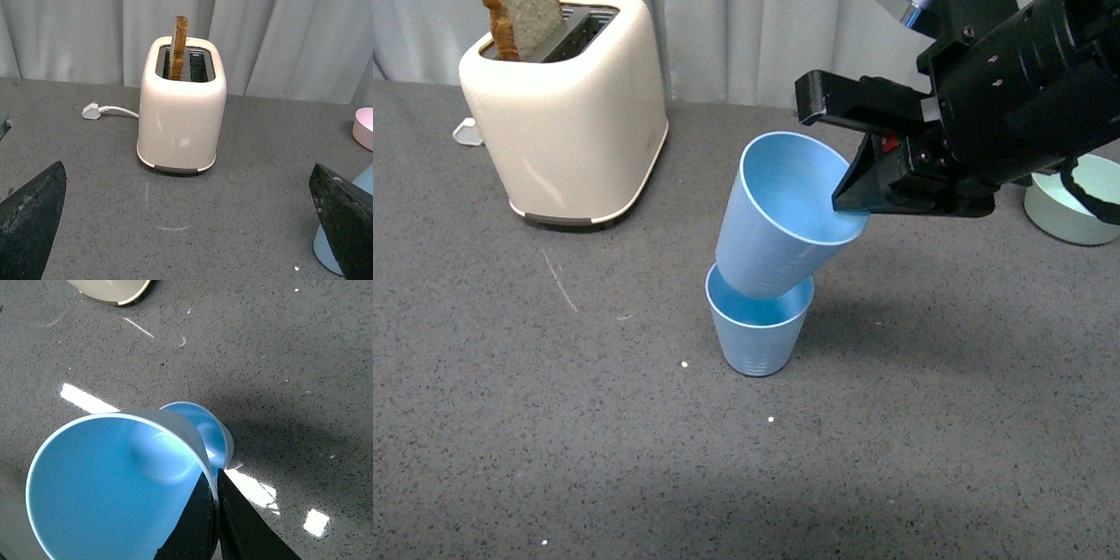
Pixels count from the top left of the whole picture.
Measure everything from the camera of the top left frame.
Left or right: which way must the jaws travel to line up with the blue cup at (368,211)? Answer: right
